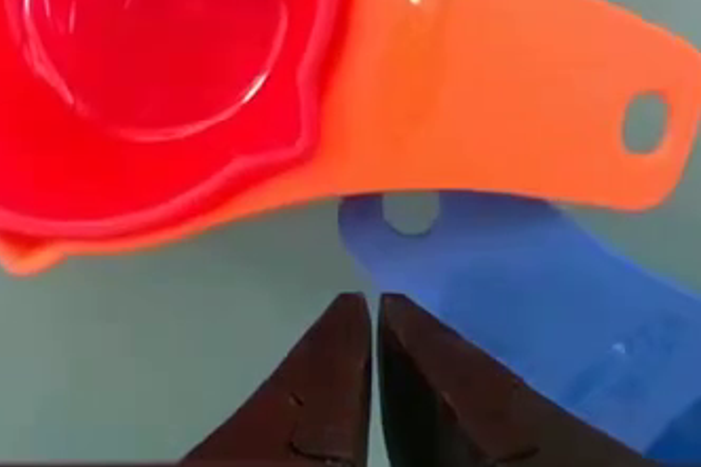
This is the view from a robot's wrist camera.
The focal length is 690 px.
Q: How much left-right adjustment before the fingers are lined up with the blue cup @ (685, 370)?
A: From here, 51 millimeters right.
